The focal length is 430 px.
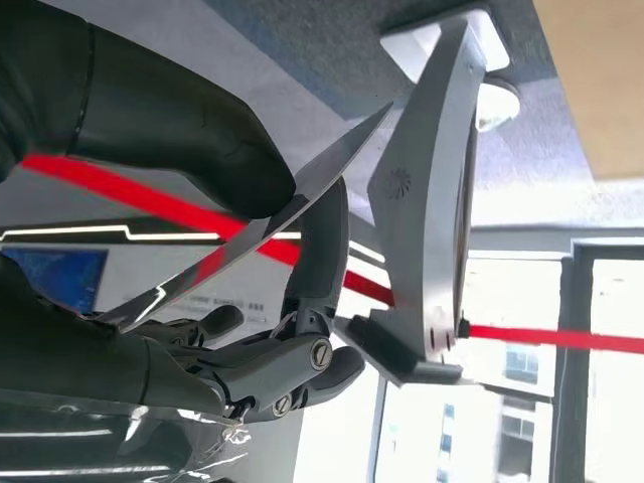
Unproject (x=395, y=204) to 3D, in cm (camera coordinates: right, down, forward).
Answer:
(20.4, -10.3, 123.9)

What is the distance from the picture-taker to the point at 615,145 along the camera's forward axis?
41.8 cm

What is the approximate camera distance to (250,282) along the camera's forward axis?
11.882ft

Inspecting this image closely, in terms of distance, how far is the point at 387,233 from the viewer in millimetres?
1239

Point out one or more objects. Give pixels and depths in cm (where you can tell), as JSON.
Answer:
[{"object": "grey stand", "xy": [431, 221], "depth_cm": 119.1}, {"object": "thin ID card", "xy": [265, 235]}, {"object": "tan bench", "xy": [637, 81]}]

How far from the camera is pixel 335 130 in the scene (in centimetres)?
218.0

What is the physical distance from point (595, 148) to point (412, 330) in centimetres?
77.7

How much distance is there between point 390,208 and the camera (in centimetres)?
124.7

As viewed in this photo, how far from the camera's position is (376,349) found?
109.7 cm

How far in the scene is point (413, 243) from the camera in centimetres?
118.5

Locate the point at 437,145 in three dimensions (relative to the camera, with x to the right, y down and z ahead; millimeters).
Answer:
(308, -260, 1203)

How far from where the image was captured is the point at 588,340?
1280mm

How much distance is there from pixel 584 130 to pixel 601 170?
0.311 feet
